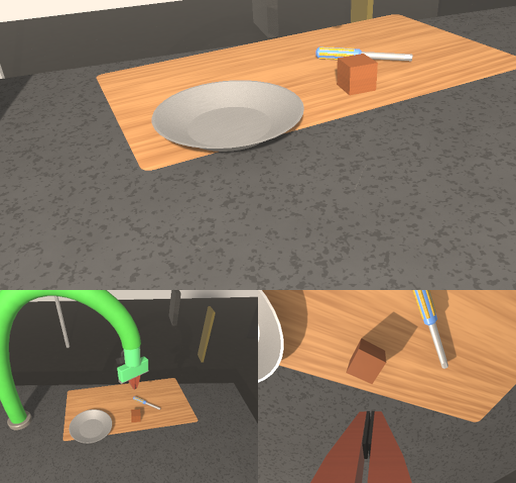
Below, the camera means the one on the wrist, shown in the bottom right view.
Operator: Euclidean distance, fingertips → the screwdriver @ (426, 307) in m? Just the number.
Robot: 0.147
Operator: Could you work out how far sideways the hand has to go to line up with the cube @ (366, 361) in m? Just the number. Use signs: + is right.
Robot: -0.015
Operator: What advance is still needed to bring the fingertips level with the cube @ (366, 361) in m? Just the number.
Robot: 0.107
